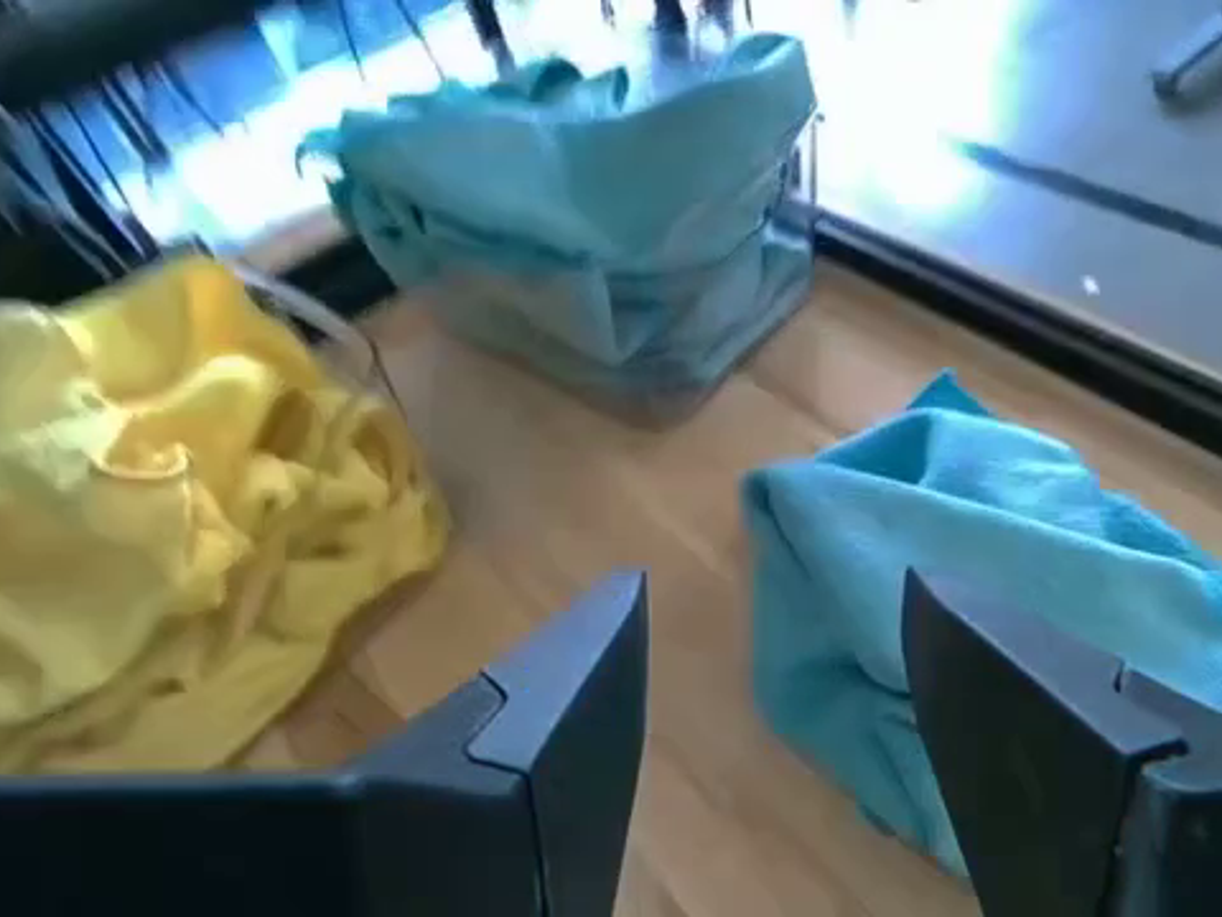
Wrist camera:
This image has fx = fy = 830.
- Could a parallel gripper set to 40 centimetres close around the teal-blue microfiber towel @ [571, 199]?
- yes
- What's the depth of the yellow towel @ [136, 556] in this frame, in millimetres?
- 269 millimetres
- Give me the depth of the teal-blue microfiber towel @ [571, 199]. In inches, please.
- 14.3 inches
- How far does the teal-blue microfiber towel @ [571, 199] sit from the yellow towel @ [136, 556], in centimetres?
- 21.5 centimetres
